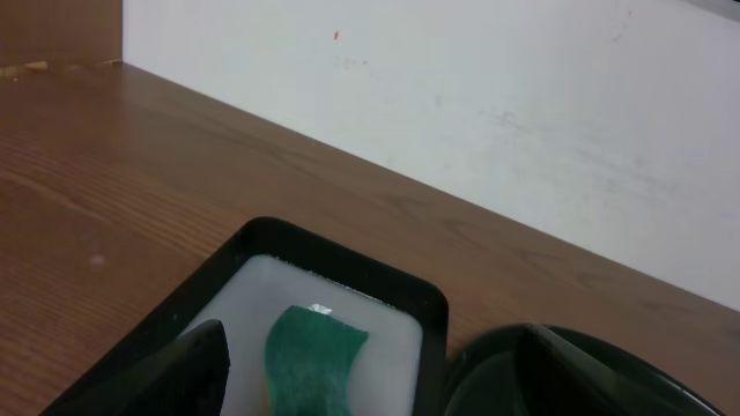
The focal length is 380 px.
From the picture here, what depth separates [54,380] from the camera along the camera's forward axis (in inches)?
8.33

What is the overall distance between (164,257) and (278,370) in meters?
0.151

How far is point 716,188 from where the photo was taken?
53.1 cm

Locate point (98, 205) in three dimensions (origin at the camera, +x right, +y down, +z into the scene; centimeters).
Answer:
(-24.8, -0.3, 33.6)

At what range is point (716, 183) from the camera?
527mm

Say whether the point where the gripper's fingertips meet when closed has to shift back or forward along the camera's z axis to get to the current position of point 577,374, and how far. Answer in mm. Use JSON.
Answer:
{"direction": "back", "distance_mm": 25}

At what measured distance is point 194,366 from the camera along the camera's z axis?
7.9 centimetres

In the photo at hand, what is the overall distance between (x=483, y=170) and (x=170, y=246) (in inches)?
17.51

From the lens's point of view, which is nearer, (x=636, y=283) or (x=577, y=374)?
(x=577, y=374)

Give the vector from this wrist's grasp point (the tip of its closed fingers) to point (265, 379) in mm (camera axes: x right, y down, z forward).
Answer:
(-71, 81, 155)

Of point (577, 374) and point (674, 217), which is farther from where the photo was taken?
point (674, 217)

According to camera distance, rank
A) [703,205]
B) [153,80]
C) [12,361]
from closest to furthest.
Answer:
[12,361] < [703,205] < [153,80]

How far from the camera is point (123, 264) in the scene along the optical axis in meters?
0.292

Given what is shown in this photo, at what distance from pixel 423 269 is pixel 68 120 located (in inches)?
17.54

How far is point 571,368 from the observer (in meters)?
0.072

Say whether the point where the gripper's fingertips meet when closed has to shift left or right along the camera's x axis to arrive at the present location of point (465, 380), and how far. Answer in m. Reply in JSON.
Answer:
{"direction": "right", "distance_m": 0.075}

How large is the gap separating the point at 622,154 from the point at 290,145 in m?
0.485

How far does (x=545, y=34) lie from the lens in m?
0.485

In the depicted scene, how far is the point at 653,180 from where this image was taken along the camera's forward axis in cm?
54.2

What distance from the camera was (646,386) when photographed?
0.360 meters

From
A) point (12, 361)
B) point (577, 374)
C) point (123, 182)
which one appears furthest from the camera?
point (123, 182)

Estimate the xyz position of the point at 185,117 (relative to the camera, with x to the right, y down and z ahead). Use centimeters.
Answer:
(-27.0, -13.1, 53.6)

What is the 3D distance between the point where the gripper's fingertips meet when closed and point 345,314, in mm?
234

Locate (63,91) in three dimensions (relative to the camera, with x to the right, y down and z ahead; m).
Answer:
(-0.405, -0.152, 0.484)

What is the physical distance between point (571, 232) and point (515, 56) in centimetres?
29.5

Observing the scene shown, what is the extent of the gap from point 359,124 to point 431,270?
280 millimetres

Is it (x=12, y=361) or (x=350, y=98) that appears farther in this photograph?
(x=350, y=98)
